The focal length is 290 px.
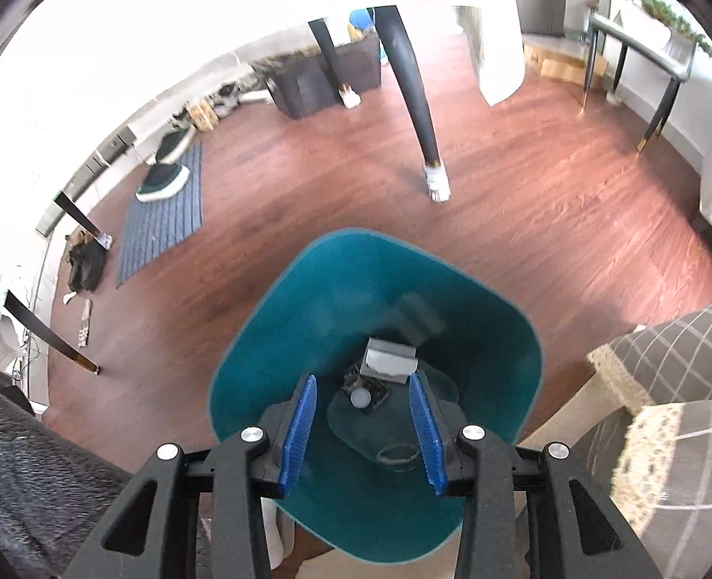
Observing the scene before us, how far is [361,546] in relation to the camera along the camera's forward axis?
14.9 cm

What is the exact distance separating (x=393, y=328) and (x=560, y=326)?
0.319 m

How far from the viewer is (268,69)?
2.218 ft

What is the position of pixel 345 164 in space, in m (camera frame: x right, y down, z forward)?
(-0.028, -0.329, 0.719)

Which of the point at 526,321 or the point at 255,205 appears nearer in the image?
the point at 526,321

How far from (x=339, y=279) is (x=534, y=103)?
103.5cm

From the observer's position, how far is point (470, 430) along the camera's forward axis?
7.4cm

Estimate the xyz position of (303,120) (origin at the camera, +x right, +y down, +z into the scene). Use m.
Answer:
(-0.182, -0.581, 0.874)

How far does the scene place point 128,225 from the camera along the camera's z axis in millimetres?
865

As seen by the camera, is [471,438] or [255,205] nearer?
[471,438]

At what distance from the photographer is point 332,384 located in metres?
0.450

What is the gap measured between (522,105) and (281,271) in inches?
37.79

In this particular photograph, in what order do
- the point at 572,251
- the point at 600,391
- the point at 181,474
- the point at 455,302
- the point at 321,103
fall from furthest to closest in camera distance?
the point at 321,103 > the point at 572,251 > the point at 600,391 > the point at 455,302 > the point at 181,474

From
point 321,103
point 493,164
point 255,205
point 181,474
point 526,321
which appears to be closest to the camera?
point 181,474

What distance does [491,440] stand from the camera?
0.223ft

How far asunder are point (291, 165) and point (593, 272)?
806 millimetres

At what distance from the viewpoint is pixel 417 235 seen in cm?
58.0

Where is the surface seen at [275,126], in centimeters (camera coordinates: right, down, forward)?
(-28.5, -57.5, 89.2)

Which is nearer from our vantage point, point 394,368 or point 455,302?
point 455,302

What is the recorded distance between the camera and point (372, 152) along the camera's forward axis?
28.44 inches

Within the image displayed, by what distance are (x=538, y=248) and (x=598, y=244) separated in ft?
0.584

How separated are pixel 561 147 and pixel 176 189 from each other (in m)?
1.251

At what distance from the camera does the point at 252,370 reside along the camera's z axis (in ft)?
0.855
